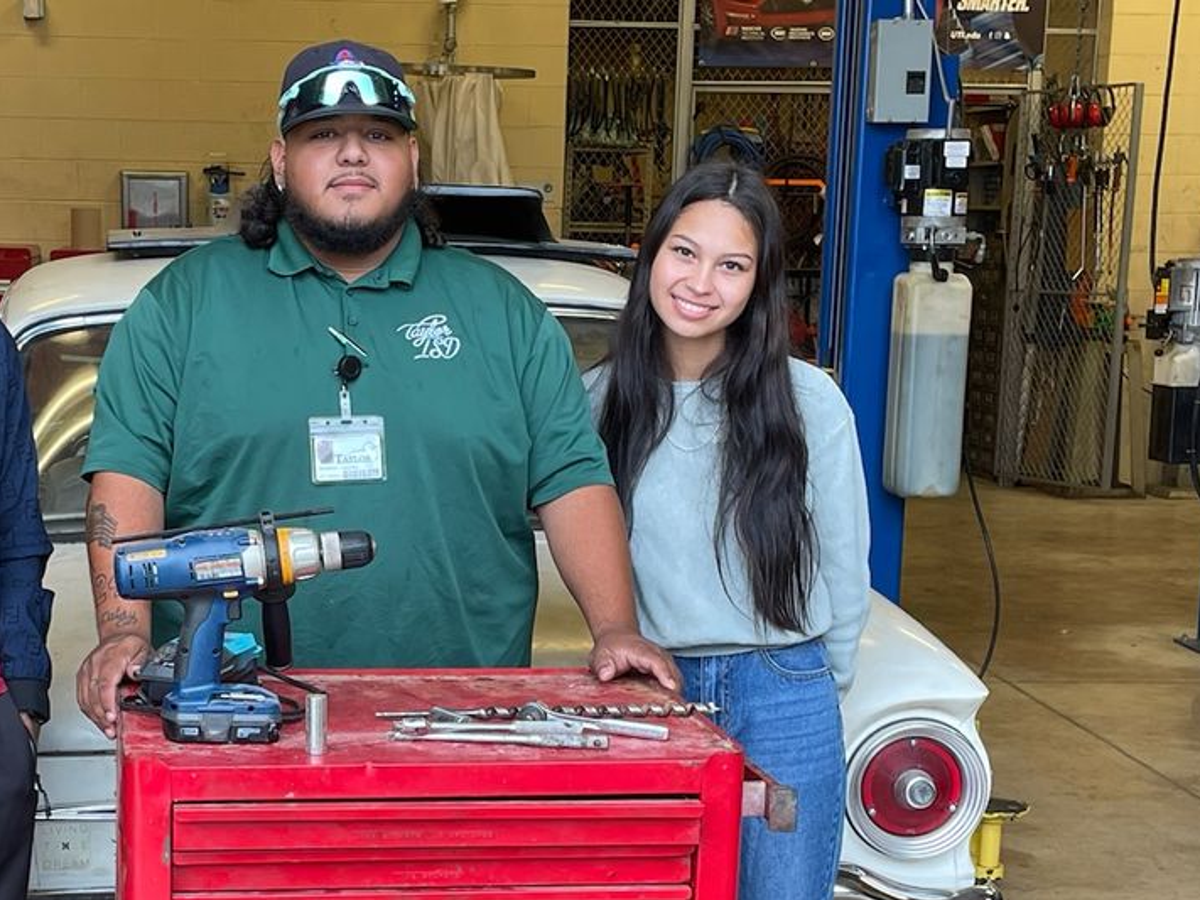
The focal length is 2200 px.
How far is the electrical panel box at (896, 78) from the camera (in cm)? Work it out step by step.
Opposite edges: (902, 16), (897, 125)
Physical size ~ 30.1 cm
Size in the image = sqrt((902 - 897)**2 + (125 - 16)**2) = 109 px
Depth = focal length * physical size / size in the image = 2200 * 30.1 / 109 = 607.5 cm
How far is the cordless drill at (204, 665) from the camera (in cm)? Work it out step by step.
Opposite edges: (112, 559), (374, 559)
Physical size ~ 29.9 cm
Size in the image = 374 - 112 = 262 px
Depth = focal length * physical size / size in the image = 2200 * 29.9 / 262 = 251.1 cm
